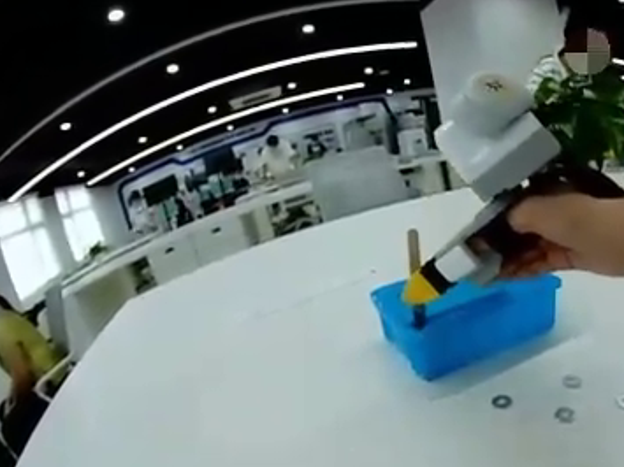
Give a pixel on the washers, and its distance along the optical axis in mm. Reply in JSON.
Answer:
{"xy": [566, 416], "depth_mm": 194}

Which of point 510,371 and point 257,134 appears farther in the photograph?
point 257,134

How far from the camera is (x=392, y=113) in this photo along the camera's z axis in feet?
16.103

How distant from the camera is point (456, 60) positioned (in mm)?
3068

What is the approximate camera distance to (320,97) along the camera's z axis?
509.4 cm

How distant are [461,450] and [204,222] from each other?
102.91 inches

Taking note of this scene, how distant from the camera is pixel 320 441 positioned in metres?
0.264

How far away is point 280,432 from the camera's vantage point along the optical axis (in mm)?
289

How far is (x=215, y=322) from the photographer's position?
61.5 cm

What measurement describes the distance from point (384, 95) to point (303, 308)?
4.991m

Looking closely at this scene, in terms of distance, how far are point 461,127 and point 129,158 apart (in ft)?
19.578

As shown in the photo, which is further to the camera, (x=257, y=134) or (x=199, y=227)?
(x=257, y=134)

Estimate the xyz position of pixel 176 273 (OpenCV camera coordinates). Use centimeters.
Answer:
(-102.4, 23.5, 266.3)

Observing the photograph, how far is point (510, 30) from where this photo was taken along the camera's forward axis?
2427 millimetres

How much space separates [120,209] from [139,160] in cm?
77.0

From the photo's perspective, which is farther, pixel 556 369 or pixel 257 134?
pixel 257 134

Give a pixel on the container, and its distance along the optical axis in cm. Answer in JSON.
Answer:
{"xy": [478, 325], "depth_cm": 28.8}

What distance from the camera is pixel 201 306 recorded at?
2.391ft

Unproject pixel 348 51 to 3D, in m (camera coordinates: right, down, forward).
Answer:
(0.300, -2.317, 4.282)
